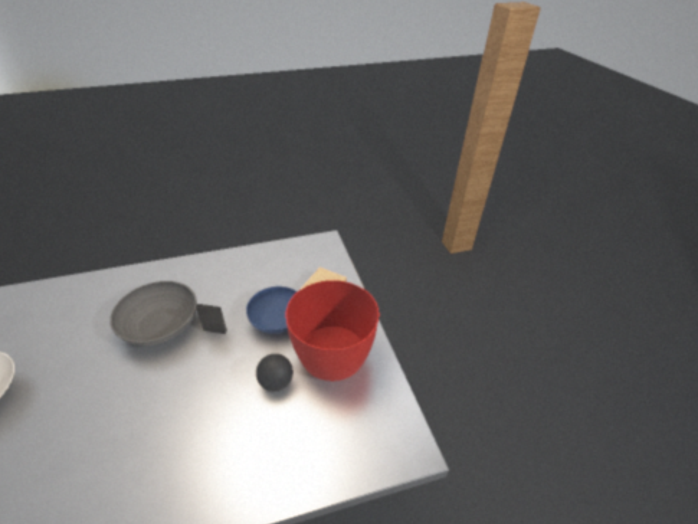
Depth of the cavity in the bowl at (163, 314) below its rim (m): 0.042 metres
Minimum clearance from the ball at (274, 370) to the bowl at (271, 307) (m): 0.061 metres
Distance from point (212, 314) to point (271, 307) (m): 0.132 metres
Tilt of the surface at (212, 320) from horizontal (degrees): 90 deg
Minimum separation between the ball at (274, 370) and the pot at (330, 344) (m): 0.015 metres
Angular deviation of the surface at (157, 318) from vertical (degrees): 89 deg
